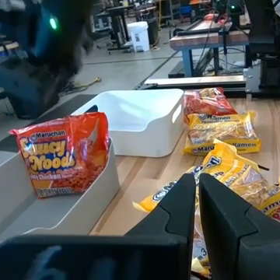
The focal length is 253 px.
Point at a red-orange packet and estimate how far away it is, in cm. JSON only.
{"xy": [63, 152], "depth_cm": 35.8}
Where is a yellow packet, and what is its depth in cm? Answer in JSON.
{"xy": [236, 175], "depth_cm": 27.1}
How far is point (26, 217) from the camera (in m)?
0.359
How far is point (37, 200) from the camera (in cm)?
38.8
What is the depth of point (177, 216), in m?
0.067
